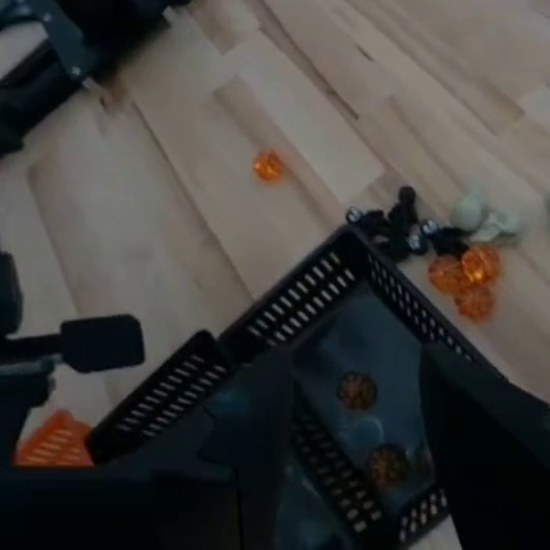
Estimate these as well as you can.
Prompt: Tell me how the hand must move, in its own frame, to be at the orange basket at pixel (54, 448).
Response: You'd move 18.4 centimetres to the left, 17.4 centimetres down and 18.2 centimetres forward.

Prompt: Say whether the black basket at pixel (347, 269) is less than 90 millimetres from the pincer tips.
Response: no

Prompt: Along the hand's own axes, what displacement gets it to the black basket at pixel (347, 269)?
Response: Measured from the fingertips in the gripper's frame, the black basket at pixel (347, 269) lies 1.7 centimetres to the right, 5.4 centimetres down and 21.3 centimetres forward.

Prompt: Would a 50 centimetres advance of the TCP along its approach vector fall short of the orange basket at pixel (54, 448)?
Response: no

